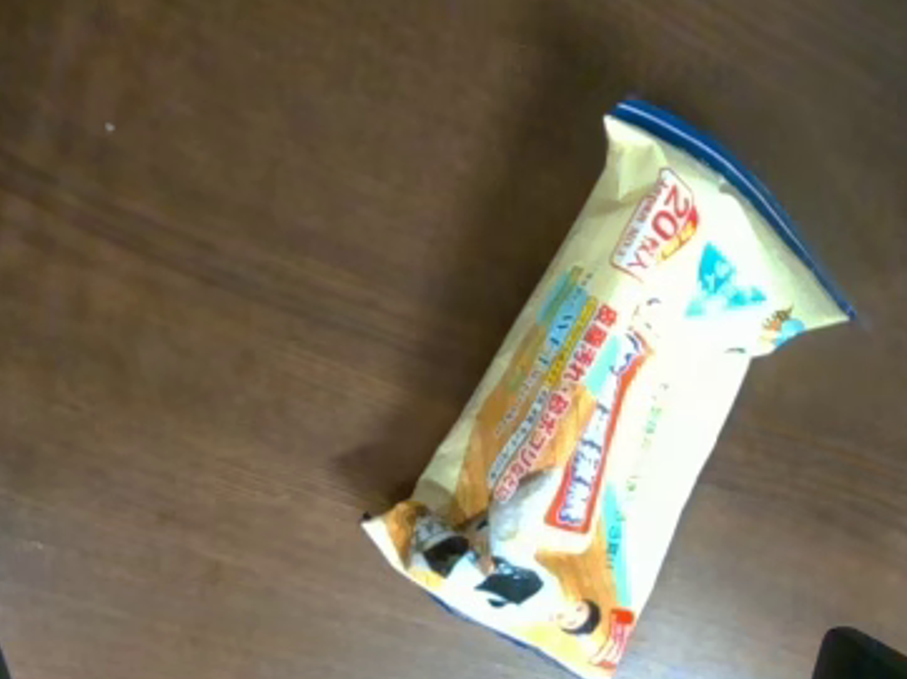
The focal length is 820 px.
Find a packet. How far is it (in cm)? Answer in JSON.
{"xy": [534, 519], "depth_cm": 29.5}
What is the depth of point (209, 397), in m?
0.325
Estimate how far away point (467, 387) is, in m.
0.342
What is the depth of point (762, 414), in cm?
36.7
